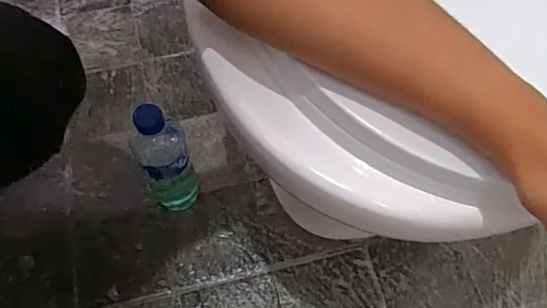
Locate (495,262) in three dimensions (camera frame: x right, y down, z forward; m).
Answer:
(0.318, 0.155, 0.673)

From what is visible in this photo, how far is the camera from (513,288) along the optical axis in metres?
0.658

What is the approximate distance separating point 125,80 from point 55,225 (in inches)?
10.51

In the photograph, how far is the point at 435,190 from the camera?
292 mm

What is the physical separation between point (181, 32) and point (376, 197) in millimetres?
645

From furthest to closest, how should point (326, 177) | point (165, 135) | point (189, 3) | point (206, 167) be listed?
point (206, 167), point (165, 135), point (189, 3), point (326, 177)

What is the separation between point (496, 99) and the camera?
0.238m

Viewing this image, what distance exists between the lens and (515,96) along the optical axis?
0.795 feet

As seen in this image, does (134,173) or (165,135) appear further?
(134,173)

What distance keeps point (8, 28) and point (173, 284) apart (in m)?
0.383

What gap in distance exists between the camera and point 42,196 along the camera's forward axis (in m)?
0.695

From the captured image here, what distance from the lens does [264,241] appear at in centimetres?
67.7

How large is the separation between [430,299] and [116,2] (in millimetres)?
740

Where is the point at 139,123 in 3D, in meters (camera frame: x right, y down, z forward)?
(-0.145, -0.033, 0.505)

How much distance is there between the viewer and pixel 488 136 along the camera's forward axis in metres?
0.243

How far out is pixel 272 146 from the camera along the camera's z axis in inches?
12.43

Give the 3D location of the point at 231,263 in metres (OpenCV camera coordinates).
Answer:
(-0.059, 0.155, 0.661)

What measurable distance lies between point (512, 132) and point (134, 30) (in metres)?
0.746

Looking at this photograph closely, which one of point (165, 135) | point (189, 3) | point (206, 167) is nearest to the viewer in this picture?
point (189, 3)

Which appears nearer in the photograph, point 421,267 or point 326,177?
point 326,177

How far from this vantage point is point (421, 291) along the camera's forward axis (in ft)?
2.136

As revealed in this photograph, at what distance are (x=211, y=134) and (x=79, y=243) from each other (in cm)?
25.4

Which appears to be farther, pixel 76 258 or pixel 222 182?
pixel 222 182
